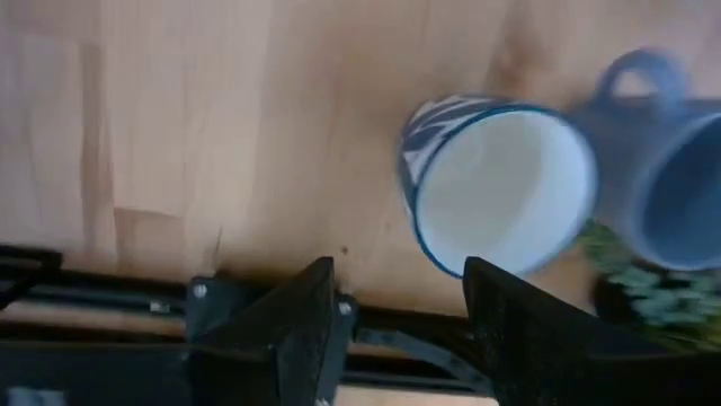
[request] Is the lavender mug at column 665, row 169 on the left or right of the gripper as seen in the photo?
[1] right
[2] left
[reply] 1
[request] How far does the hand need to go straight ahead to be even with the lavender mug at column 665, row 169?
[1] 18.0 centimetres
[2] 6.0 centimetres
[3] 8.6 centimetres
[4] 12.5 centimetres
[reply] 3
